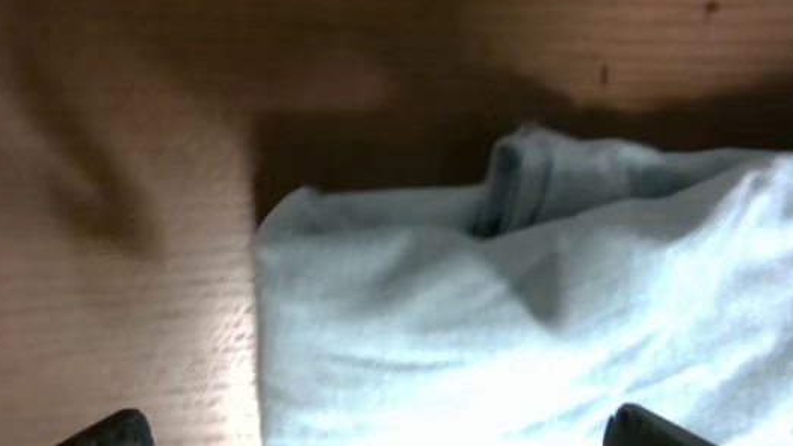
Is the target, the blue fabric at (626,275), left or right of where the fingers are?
Should be right.
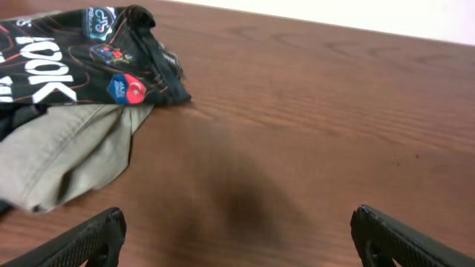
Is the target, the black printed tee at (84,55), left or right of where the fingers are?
Should be left.
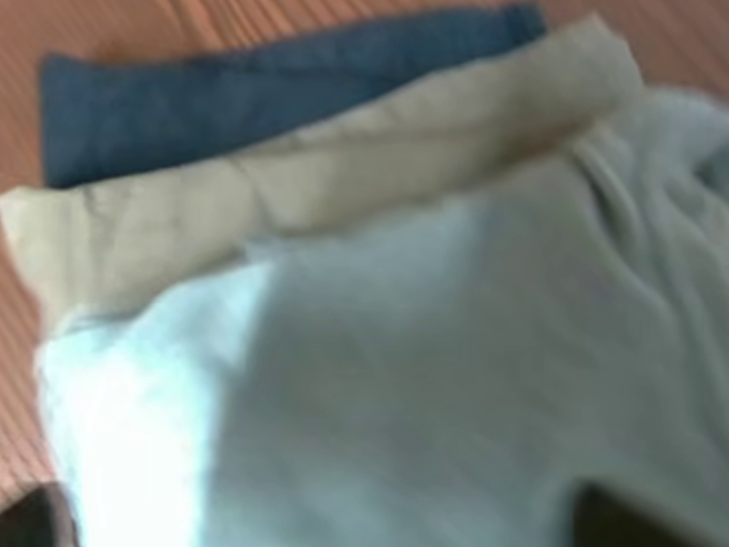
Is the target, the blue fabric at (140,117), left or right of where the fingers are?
Should be left.
